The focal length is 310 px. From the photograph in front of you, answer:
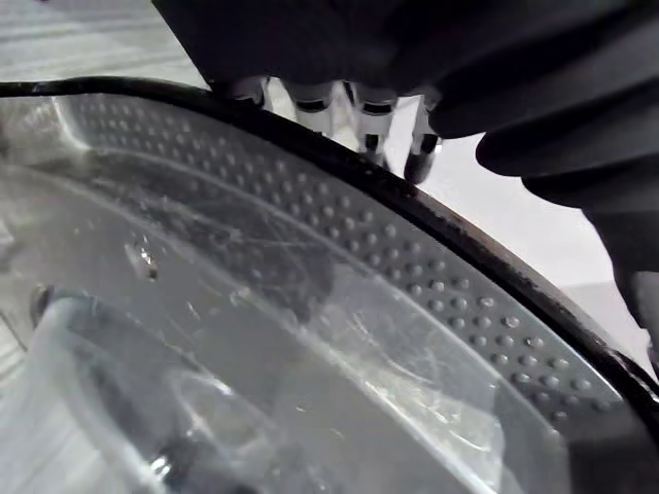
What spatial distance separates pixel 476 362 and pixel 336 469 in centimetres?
4.7

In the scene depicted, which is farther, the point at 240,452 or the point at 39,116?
the point at 240,452

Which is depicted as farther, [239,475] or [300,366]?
[239,475]

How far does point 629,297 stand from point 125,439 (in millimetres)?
171

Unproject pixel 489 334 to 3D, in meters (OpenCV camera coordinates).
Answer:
(0.029, 0.015, 0.060)

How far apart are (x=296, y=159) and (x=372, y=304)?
0.112 ft

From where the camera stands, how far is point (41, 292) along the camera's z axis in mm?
116

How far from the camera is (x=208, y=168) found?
0.07 m

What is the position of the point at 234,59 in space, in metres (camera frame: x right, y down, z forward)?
(-0.022, -0.041, 0.065)

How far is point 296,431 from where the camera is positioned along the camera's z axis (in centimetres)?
8.5

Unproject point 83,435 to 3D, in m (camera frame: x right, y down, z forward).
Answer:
(-0.107, 0.076, 0.131)

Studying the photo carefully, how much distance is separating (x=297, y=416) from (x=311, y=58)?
83 millimetres

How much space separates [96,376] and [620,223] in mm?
167

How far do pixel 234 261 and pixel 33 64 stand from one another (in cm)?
68.9

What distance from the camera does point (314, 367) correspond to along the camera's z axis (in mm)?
71

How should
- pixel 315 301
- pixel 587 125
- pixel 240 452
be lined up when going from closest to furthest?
1. pixel 587 125
2. pixel 315 301
3. pixel 240 452

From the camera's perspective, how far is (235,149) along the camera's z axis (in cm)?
6.7

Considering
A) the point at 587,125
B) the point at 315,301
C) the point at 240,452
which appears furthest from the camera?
the point at 240,452

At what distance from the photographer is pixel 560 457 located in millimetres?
57

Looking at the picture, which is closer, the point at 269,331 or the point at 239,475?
the point at 269,331

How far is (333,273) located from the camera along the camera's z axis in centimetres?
6.7

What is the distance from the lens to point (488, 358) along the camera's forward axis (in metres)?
0.06

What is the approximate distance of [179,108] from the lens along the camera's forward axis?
6.7cm
